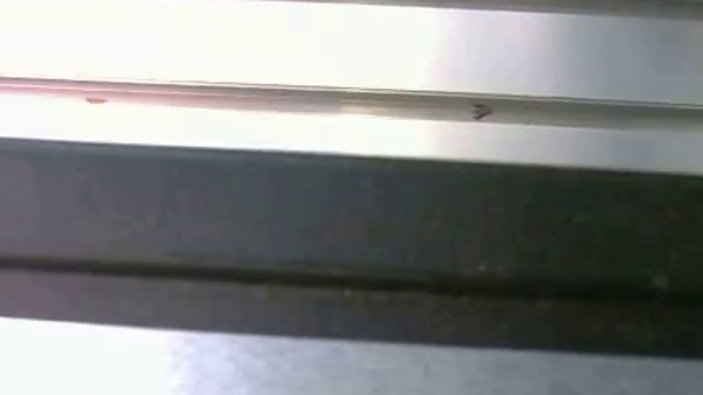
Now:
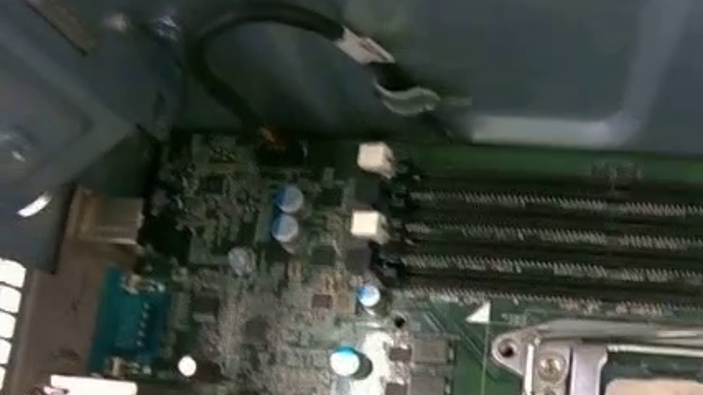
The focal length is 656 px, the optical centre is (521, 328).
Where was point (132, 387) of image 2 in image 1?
out of view
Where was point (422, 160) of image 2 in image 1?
hidden
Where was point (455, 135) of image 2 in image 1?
hidden
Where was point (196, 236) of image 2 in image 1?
out of view
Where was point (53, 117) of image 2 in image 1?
out of view
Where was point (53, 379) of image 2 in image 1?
out of view
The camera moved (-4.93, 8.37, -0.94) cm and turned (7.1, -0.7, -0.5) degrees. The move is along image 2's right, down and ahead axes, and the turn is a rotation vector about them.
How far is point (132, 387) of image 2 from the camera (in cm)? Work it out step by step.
In image 1: out of view, so can't triangulate
Estimated depth: about 15.9 cm
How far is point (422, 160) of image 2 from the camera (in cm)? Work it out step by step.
In image 1: hidden, so can't triangulate
Estimated depth: about 19.7 cm
